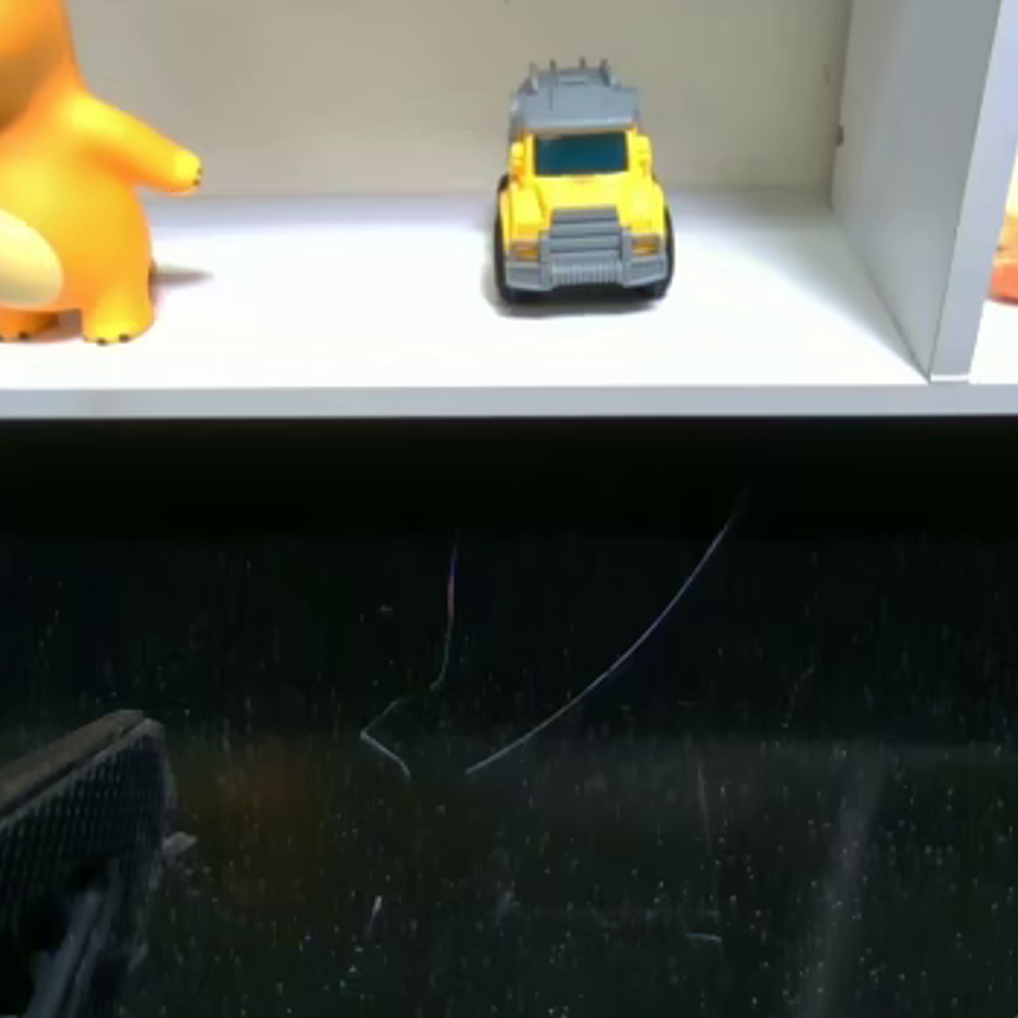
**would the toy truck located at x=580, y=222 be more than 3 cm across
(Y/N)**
Y.

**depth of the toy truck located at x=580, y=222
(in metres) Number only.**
0.317

